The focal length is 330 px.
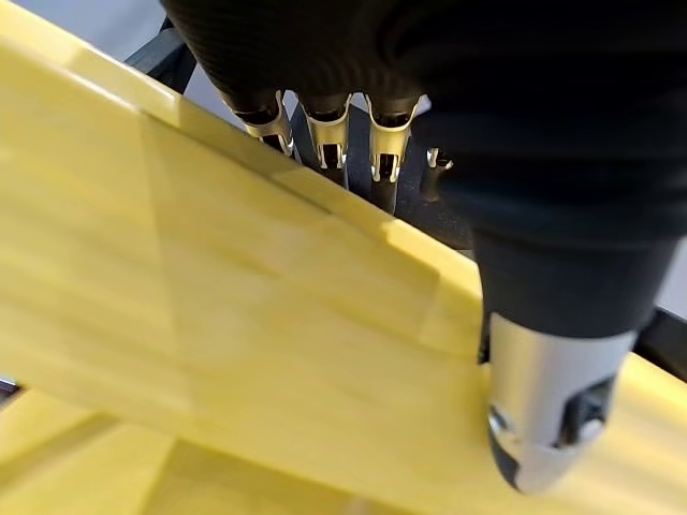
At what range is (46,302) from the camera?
4.72 inches

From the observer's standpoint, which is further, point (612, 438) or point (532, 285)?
point (612, 438)

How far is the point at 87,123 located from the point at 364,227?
0.281 feet

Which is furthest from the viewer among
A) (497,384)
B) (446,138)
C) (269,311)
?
(269,311)

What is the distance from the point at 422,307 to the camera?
11.9 cm

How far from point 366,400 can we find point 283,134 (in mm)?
112

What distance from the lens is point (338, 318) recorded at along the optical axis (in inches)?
4.77

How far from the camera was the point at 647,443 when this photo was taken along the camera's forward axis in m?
0.144

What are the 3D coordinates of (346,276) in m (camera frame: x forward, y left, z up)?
(0.115, 0.002, 0.000)

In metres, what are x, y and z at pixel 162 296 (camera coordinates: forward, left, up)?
(0.120, 0.067, -0.007)

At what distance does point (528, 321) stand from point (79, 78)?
13.3 centimetres

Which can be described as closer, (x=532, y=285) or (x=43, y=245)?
(x=532, y=285)

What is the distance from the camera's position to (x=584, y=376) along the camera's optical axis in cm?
7.3

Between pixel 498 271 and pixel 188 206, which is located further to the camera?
pixel 188 206

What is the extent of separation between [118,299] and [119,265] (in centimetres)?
1.4

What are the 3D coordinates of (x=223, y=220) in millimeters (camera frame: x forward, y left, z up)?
(109, 41, 18)

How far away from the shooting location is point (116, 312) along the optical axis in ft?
0.401

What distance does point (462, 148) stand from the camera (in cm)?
6.1

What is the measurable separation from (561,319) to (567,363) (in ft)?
0.039

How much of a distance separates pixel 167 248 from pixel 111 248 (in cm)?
1.9

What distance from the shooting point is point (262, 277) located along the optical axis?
11.7 centimetres

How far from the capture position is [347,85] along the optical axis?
0.246 ft

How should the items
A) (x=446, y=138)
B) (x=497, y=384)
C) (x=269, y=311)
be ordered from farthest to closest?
(x=269, y=311), (x=497, y=384), (x=446, y=138)
